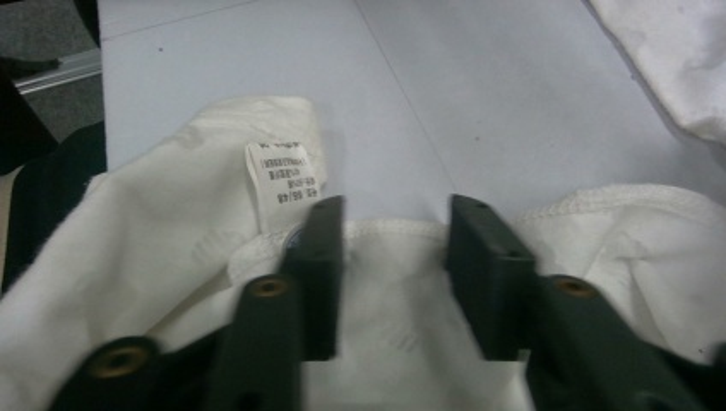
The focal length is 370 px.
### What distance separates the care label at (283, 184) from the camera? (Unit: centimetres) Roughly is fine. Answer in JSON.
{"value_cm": 10}

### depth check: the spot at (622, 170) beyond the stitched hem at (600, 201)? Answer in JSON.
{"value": true}

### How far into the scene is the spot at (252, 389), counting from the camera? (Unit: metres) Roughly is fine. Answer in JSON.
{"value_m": 0.05}

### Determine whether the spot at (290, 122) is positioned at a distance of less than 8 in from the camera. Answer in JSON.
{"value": true}

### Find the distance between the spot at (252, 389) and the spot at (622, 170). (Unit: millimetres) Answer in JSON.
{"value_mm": 131}

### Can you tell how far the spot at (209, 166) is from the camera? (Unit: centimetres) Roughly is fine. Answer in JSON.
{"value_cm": 9}

